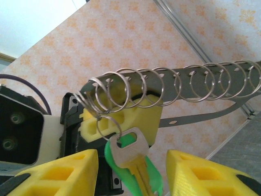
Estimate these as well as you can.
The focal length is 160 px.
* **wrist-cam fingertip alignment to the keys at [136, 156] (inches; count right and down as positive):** 0.1, 0.0
